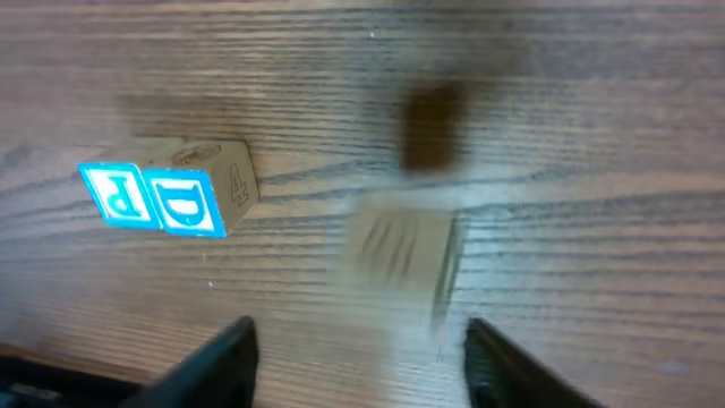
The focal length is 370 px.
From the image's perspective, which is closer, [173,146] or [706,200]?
[706,200]

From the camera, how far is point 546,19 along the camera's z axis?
11.1cm

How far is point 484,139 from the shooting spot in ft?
0.439

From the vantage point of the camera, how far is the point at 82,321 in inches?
10.47

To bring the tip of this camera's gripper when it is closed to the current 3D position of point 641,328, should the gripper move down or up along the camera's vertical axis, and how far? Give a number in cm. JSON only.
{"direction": "down", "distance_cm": 2.0}

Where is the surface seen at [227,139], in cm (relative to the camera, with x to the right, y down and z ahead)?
(-5.7, -2.7, 15.9)

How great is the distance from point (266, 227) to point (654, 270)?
16.6 cm

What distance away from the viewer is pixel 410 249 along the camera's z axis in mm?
166

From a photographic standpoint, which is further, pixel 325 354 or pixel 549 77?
pixel 325 354

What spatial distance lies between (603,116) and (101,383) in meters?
0.383

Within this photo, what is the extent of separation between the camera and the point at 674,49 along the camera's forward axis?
4.24 inches

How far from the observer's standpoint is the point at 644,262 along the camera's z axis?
0.143 meters

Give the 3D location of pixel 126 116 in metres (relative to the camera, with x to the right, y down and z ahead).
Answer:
(-0.106, -0.039, 0.166)

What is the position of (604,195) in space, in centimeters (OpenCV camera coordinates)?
(9.0, -0.2, 13.4)

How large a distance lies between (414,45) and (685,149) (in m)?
0.096

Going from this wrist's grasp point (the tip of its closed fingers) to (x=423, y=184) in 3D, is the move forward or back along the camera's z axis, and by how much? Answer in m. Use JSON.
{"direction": "forward", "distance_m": 0.054}

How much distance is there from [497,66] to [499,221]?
0.061 metres

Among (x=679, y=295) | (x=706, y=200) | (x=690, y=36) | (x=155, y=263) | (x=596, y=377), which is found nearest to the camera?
(x=690, y=36)

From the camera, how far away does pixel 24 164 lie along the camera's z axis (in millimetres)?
197

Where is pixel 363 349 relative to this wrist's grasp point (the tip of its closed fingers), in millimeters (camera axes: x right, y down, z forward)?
(3, 49, 114)

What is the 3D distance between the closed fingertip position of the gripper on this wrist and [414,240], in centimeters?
7.5

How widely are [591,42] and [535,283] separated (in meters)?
0.098

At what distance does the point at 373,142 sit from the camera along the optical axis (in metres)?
0.144

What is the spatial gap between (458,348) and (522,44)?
0.147m

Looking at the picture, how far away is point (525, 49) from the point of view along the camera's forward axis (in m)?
0.116

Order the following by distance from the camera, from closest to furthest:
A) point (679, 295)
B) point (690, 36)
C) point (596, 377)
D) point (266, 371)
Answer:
point (690, 36)
point (679, 295)
point (596, 377)
point (266, 371)

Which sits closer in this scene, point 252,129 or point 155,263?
point 252,129
